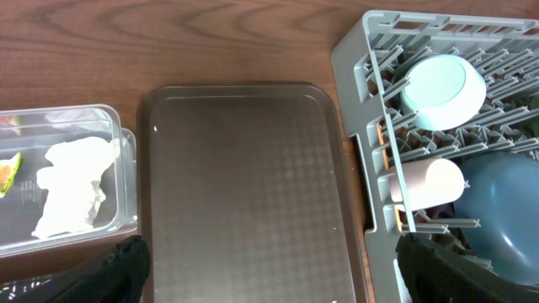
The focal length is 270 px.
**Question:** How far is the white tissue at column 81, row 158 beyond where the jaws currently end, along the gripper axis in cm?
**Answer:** 21.9cm

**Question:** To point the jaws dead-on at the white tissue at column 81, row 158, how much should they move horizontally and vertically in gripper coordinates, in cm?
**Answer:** Left by 23.0cm; down by 7.9cm

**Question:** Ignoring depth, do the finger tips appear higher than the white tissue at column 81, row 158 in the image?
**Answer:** No

